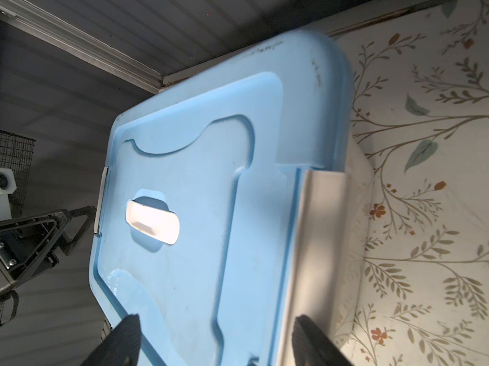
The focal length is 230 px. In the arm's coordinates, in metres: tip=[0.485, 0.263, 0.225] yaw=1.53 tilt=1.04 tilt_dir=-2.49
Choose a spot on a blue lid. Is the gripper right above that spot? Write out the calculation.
Blue lid: at (212, 150)
Where the gripper would land: (263, 314)
Offset right in the picture ≈ -0.033 m
Offset up in the picture ≈ 0.097 m
Picture right, in the arm's axes = (cos(yaw), sin(yaw)) = (cos(1.53), sin(1.53)) = (0.041, 0.999)
Picture up, in the arm's axes = (-sin(yaw), cos(yaw)) = (-0.999, 0.041)
Move = offset right × picture right + offset up × picture up = -0.033 × (0.041, 0.999) + 0.097 × (-0.999, 0.041) = (-0.098, -0.029) m
New position = tip + move = (0.485, 0.263) + (-0.098, -0.029) = (0.387, 0.234) m
Distance to move = √((-0.098)² + (-0.029)²) = 0.102 m
Lined up (within 0.02 m)? 0.102 ≥ 0.02, so no
